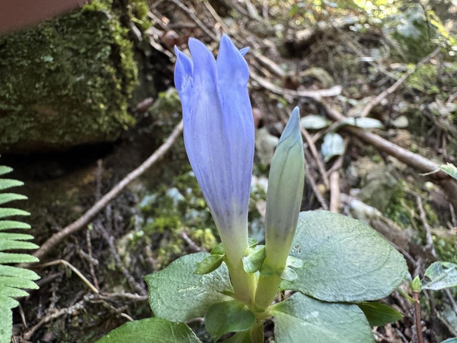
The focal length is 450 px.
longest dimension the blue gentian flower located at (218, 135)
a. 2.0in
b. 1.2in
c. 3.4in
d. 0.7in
a
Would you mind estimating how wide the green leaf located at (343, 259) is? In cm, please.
1.9cm.
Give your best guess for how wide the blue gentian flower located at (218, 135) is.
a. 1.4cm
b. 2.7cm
a
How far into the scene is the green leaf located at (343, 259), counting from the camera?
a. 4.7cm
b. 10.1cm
b
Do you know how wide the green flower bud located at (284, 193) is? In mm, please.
7mm.
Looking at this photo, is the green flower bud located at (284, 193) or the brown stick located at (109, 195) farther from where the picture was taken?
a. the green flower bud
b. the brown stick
b
